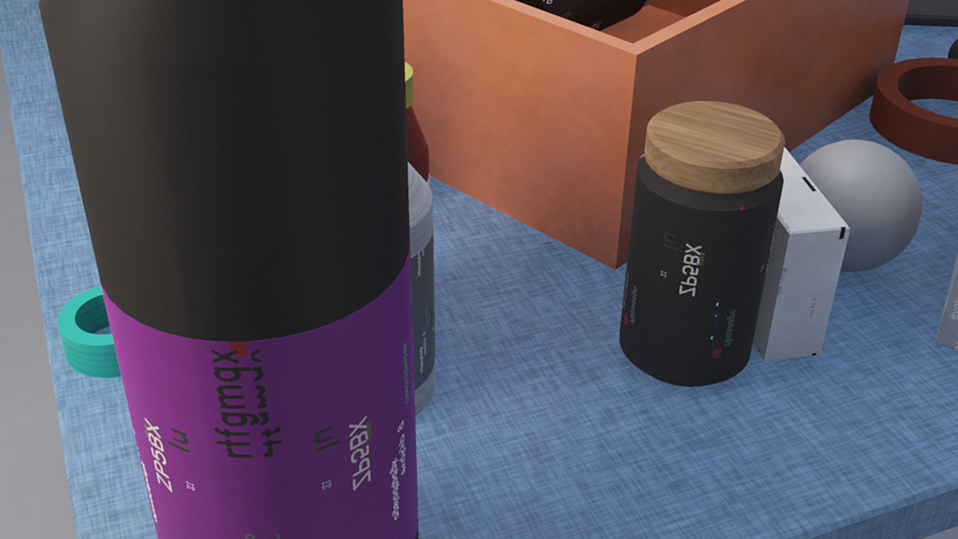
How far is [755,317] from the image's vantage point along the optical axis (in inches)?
19.74

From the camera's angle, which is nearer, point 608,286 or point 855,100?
point 608,286

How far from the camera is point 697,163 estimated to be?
1.463ft

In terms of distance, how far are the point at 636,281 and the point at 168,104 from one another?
28.1 centimetres

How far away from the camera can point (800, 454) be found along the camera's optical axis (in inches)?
18.89

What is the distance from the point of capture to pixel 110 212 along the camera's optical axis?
0.280 meters

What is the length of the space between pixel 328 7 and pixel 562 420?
27.9 centimetres

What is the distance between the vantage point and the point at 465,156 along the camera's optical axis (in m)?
0.633

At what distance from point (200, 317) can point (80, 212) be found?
0.373m

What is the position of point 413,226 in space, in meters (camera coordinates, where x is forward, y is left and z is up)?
(0.441, 0.025, 0.017)

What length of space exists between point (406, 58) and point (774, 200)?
25.0cm

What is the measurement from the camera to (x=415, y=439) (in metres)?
0.368

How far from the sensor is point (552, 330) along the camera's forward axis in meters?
0.546

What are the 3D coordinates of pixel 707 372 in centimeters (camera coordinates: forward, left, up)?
(50.1, -10.1, -4.5)

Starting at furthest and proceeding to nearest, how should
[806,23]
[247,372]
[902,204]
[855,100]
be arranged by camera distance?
1. [855,100]
2. [806,23]
3. [902,204]
4. [247,372]

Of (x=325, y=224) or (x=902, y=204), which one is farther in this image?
(x=902, y=204)

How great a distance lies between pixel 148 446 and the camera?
1.089ft
